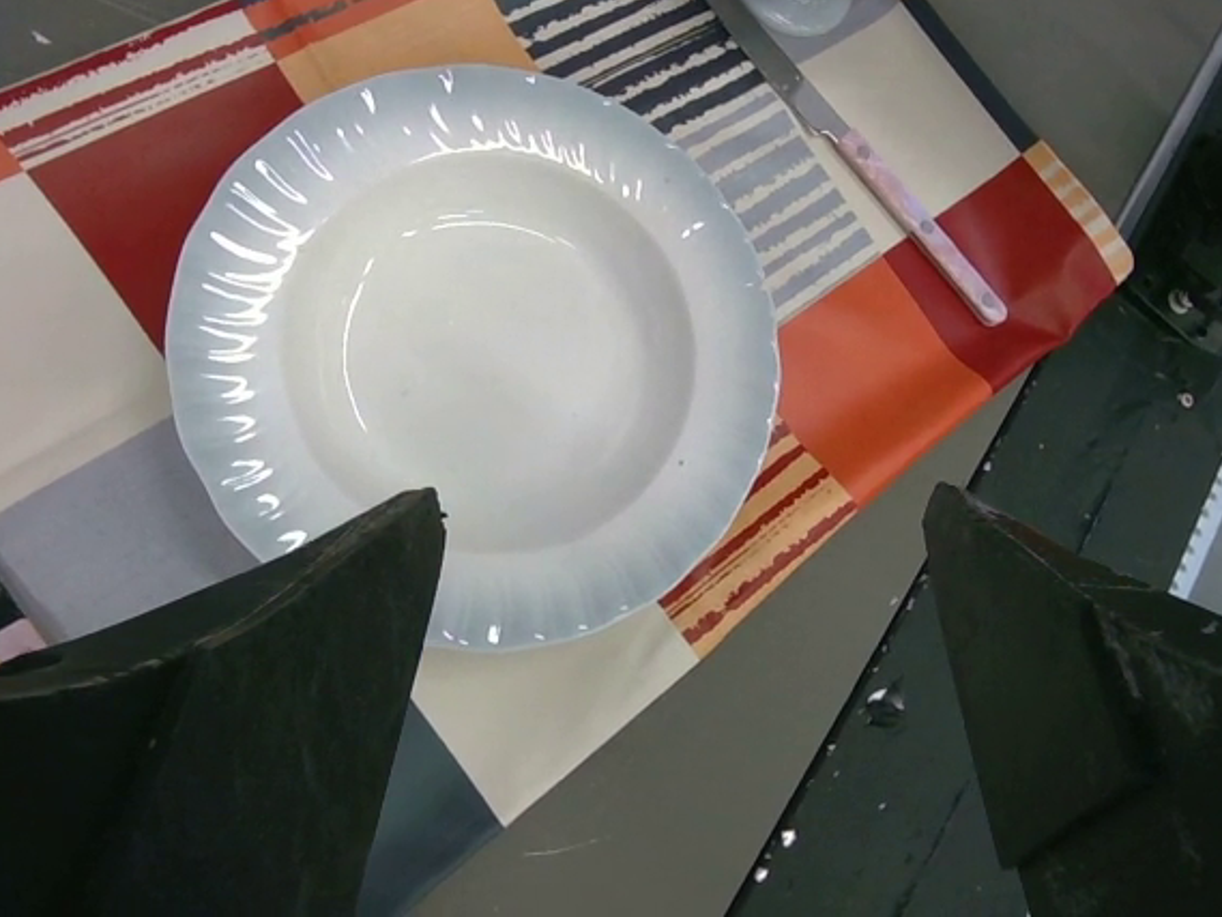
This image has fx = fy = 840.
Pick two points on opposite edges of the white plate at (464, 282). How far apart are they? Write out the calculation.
Actual span ≈ 20.6 cm
Opposite edges: (201, 216), (749, 483)
Span in the image = √((749 − 201)² + (483 − 216)²) = 610 px
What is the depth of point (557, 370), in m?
0.326
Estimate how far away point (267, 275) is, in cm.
28.2
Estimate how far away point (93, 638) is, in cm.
8.5
